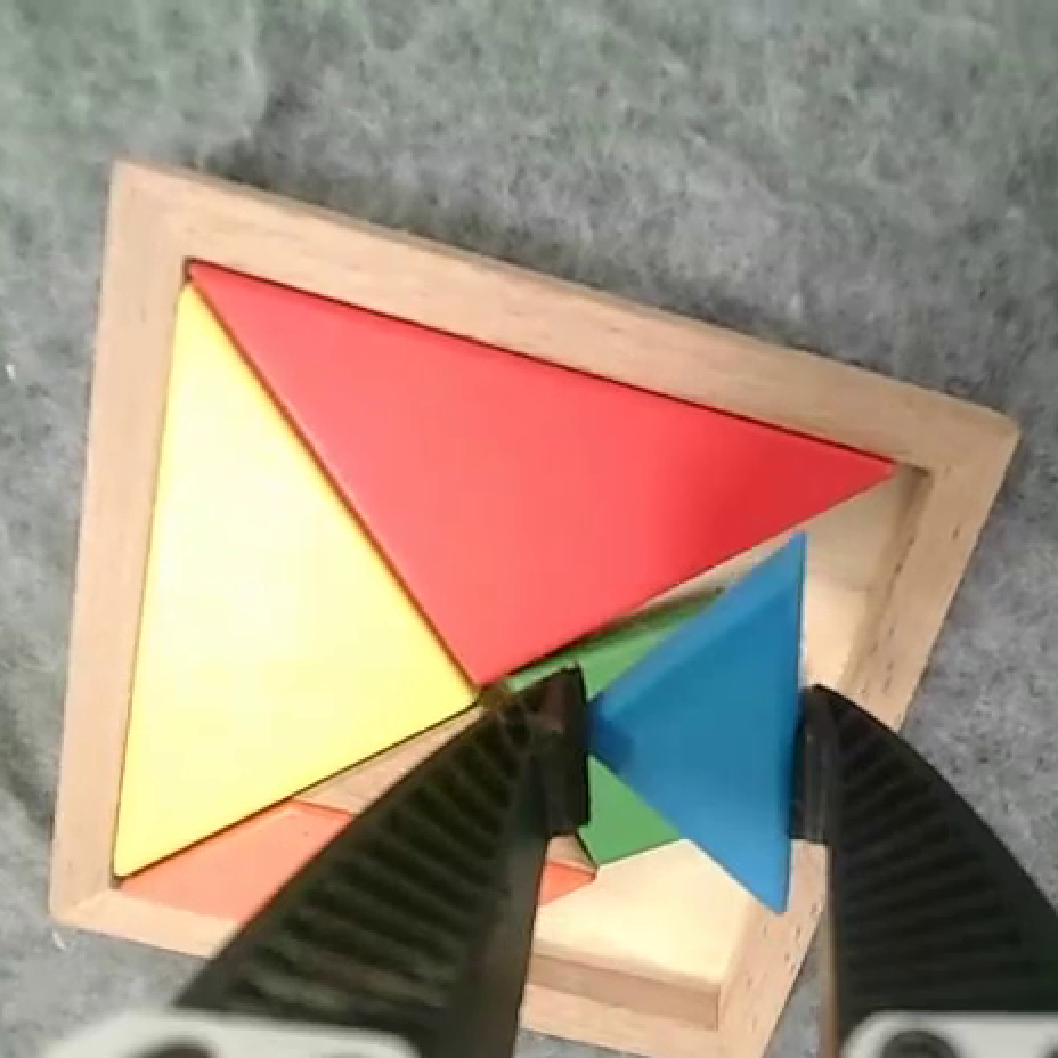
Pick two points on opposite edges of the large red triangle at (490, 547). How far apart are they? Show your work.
Actual span ≈ 4.8 cm
Opposite edges: (458, 660), (544, 360)
Span in the image = √((544 - 458)² + (660 - 360)²) = 312 px
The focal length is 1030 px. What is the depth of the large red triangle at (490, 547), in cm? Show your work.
Depth = focal length × actual span / span in the image = 1030 × 4.8 / 312 = 15.8 cm
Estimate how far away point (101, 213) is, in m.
0.15
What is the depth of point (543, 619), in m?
0.16
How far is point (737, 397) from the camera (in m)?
0.14
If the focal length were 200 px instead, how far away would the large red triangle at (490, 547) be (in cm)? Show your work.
Depth = focal length × actual span / span in the image = 200 × 4.8 / 312 = 3.1 cm
